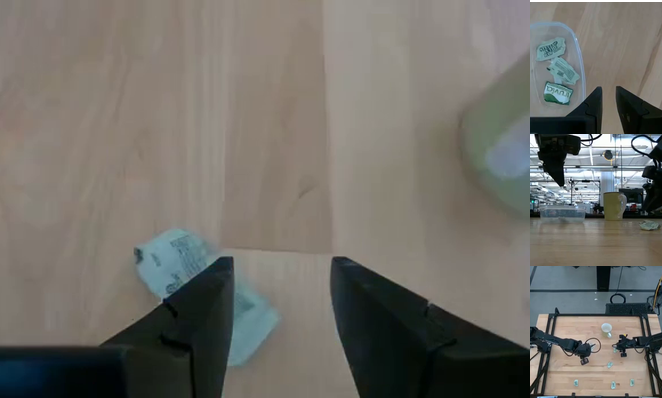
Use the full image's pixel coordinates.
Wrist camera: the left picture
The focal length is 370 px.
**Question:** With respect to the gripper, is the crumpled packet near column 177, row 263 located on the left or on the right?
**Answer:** Left.

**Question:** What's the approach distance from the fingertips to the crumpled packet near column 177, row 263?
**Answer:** 2.7 cm.

